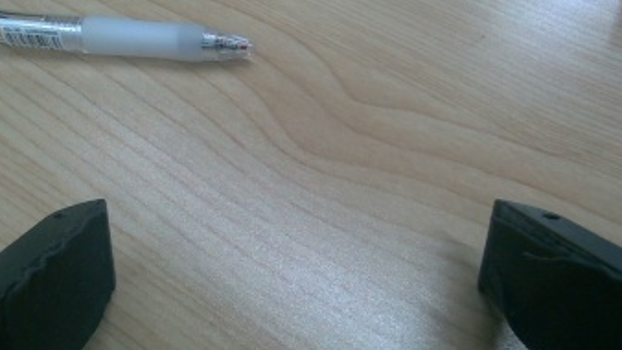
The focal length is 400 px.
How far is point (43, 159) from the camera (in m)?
0.115
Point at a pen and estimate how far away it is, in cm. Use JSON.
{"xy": [91, 34], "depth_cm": 12.5}
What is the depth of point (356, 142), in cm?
11.7
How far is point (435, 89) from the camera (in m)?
0.126
